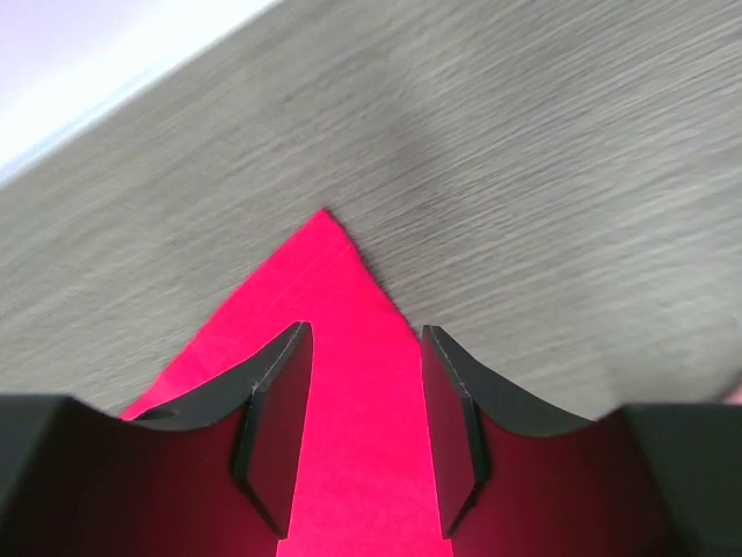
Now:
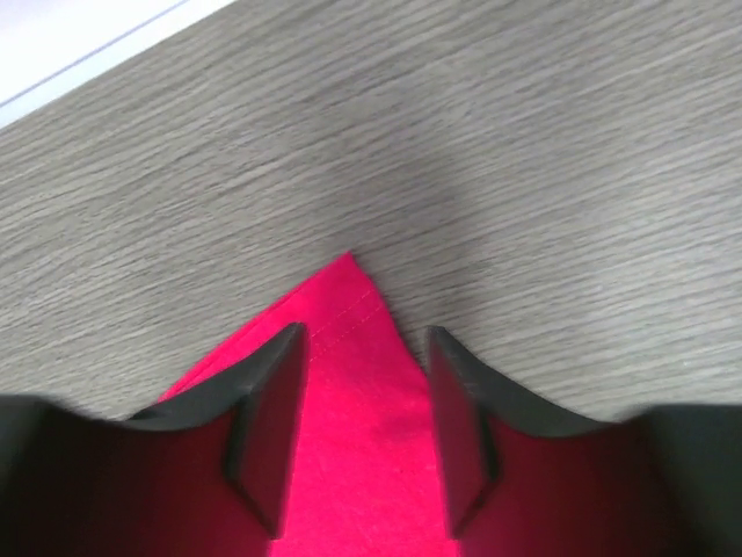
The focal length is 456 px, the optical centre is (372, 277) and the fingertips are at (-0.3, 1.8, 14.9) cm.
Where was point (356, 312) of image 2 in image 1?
[331, 253]
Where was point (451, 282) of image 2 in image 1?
[402, 223]
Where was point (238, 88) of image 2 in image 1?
[236, 95]
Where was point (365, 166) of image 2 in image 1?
[332, 142]
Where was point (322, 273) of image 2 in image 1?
[305, 227]
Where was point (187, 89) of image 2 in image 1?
[198, 99]
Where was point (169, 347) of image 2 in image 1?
[194, 300]
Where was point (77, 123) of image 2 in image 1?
[119, 132]
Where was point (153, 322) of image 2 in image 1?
[181, 280]
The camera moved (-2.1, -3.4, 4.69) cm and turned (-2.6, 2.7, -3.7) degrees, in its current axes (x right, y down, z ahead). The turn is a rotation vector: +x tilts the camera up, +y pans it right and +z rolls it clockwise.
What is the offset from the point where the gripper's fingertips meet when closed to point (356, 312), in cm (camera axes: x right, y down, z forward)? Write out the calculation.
In image 1: (331, 253)
Lens distortion: small
With the camera's turn undone = (331, 253) rotated by (2.6, -2.7, 3.7) degrees = (311, 229)
Shift in y = 229 − 312 = -83 px
Pixels from centre = 229 − 277 = -48 px
Depth = (focal length × move down − pixels from centre × move ahead) ÷ shift = (456 × (-3.4) − (-48) × 4.69) ÷ (-83) = (-1550.4 − (-225.12)) ÷ (-83) = -1325.28 ÷ (-83) = 16.0 cm
Right of the camera = (x − centre x) × depth ÷ focal length = (356 − 372) × 16.0 ÷ 456 = -0.6 cm
Down from the camera = (y − centre y) × depth ÷ focal length = (312 − 277) × 16.0 ÷ 456 = 1.2 cm
From the fingertips = (right, down, depth) − fingertips = (-0.6, 1.2, 16.0) − (-0.3, 1.8, 14.9) = (-0.3, -0.6, 1.1) cm
Would the fingertips close on that exact spot? maybe
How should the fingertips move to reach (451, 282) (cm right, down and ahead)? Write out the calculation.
In image 1: (402, 223)
Lens distortion: small
With the camera's turn undone = (402, 223) rotated by (2.6, -2.7, 3.7) degrees = (385, 203)
Shift in y = 203 − 282 = -79 px
Pixels from centre = 203 − 277 = -74 px
Depth = (focal length × move down − pixels from centre × move ahead) ÷ shift = (456 × (-3.4) − (-74) × 4.69) ÷ (-79) = (-1550.4 − (-347.06)) ÷ (-79) = -1203.34 ÷ (-79) = 15.2 cm
Right of the camera = (x − centre x) × depth ÷ focal length = (451 − 372) × 15.2 ÷ 456 = 2.6 cm
Down from the camera = (y − centre y) × depth ÷ focal length = (282 − 277) × 15.2 ÷ 456 = 0.2 cm
From the fingertips = (right, down, depth) − fingertips = (2.6, 0.2, 15.2) − (-0.3, 1.8, 14.9) = (2.9, -1.6, 0.3) cm
Would the fingertips close on that exact spot? maybe
